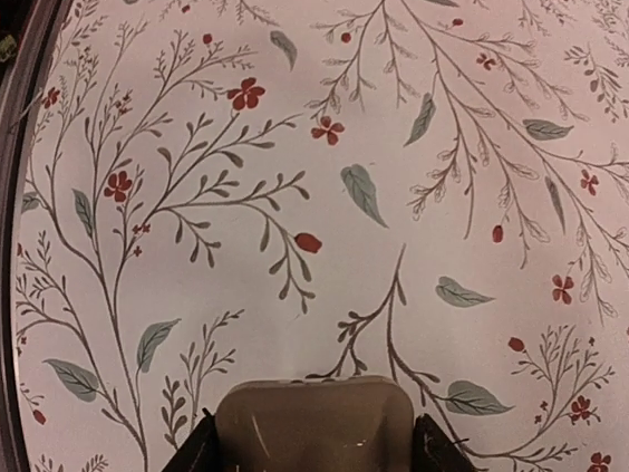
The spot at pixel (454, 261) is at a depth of 0.154 m.
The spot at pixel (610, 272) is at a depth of 0.150 m.
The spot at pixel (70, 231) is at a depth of 0.160 m.
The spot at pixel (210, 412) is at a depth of 0.138 m.
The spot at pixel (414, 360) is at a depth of 0.143 m.
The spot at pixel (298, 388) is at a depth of 0.091 m.
